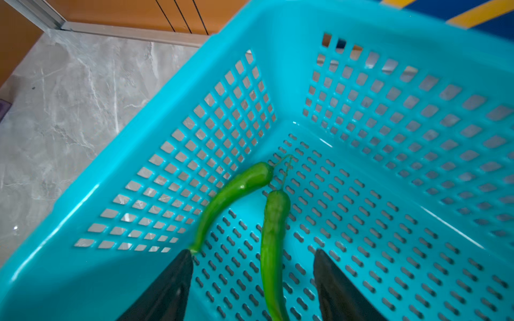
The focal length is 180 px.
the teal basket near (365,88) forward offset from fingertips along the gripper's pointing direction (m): 0.070
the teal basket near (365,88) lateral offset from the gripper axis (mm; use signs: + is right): 78
